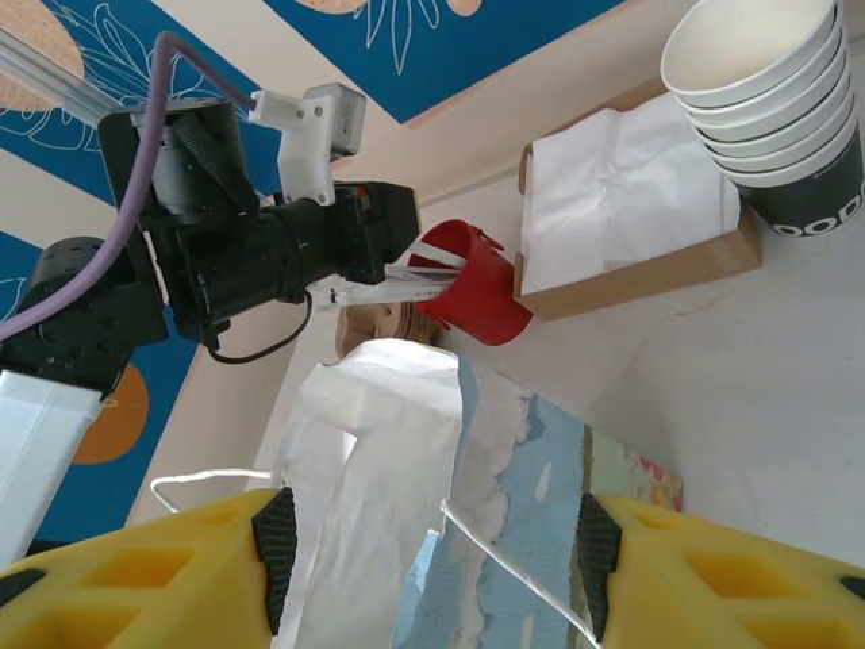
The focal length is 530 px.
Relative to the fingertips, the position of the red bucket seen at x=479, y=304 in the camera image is higher.
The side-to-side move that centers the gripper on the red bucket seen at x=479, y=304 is 4.4 cm right.
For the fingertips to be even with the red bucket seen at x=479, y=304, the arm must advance 41.7 cm.
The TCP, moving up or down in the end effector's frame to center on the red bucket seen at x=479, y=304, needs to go 15.0 cm down.
